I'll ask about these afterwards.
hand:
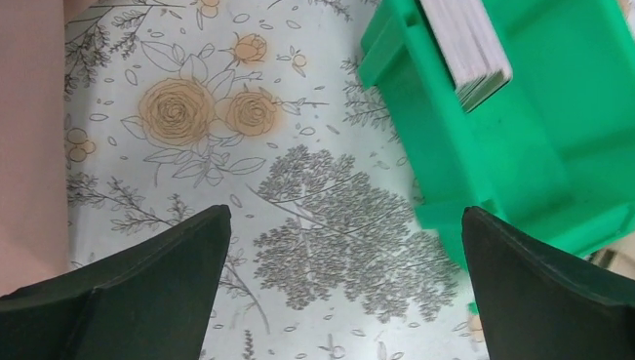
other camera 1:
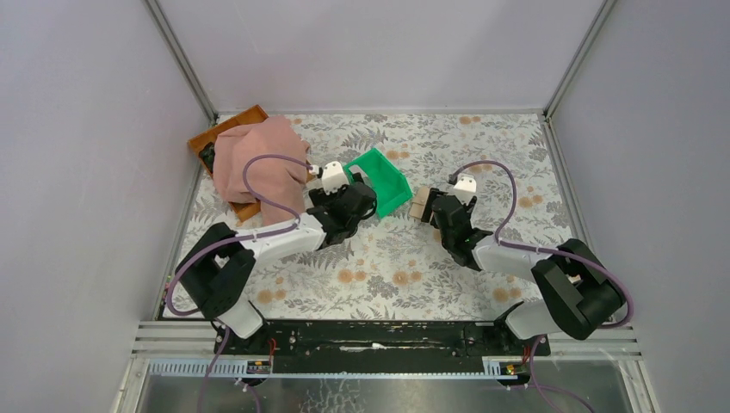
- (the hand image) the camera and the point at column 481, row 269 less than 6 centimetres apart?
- Nope.
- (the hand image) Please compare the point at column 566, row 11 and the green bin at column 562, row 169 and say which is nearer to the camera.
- The point at column 566, row 11.
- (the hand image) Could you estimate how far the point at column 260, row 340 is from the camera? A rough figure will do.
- Around 23 centimetres.
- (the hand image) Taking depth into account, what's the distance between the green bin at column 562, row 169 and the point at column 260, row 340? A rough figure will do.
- Around 21 centimetres.
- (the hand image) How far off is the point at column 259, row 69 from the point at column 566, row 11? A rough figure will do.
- Around 18 centimetres.
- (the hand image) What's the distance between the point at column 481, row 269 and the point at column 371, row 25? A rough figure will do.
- Around 15 centimetres.
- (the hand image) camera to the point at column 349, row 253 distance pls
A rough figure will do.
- Around 24 centimetres.
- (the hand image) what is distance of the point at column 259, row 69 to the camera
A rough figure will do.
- Around 25 centimetres.
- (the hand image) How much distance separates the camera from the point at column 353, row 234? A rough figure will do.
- Around 24 centimetres.
